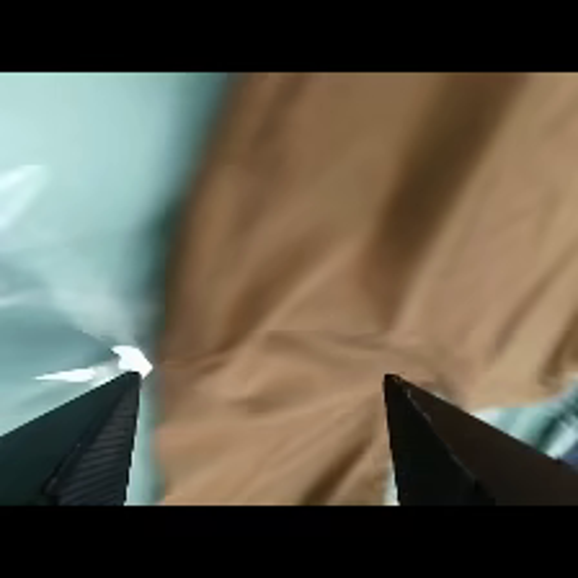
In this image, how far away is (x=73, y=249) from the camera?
0.503ft

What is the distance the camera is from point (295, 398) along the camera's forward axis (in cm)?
27.0

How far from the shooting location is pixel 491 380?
0.460m

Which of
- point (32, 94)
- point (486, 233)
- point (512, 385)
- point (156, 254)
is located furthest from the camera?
point (512, 385)

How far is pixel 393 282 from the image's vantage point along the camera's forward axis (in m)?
0.266

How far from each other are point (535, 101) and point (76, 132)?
205 mm

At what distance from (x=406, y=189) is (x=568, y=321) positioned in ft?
1.136

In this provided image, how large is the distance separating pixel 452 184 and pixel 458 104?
0.126ft

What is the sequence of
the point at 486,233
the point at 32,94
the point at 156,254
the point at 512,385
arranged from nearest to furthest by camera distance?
the point at 32,94, the point at 156,254, the point at 486,233, the point at 512,385

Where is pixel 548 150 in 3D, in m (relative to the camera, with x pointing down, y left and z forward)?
(-0.072, -0.135, 0.299)

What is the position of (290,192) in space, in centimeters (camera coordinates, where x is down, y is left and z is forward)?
(-3.3, -0.6, 19.0)

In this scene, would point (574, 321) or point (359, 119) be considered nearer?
point (359, 119)

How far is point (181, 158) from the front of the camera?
0.158 meters

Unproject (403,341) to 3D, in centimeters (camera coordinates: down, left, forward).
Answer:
(2.2, -6.7, 31.1)

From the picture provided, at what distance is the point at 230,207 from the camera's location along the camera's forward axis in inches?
6.99

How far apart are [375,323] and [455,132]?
0.089 metres

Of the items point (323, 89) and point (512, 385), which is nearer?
point (323, 89)

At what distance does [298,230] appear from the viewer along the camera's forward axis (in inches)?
7.99

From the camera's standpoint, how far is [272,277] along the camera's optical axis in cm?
20.8

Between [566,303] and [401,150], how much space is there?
32.1 centimetres

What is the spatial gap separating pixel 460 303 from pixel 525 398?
0.280 m

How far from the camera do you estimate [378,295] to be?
264mm

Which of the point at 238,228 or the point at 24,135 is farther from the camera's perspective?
the point at 238,228
